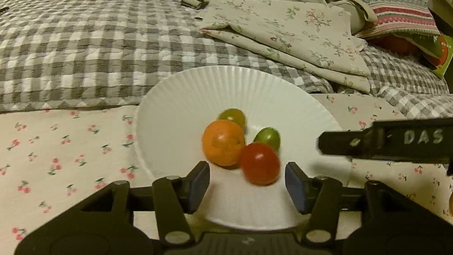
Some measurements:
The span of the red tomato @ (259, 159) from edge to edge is 0.032 metres.
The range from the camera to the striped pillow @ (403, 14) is 0.478 metres.
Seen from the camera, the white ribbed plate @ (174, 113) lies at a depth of 0.236 metres.
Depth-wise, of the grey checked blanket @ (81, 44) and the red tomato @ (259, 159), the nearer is the red tomato.
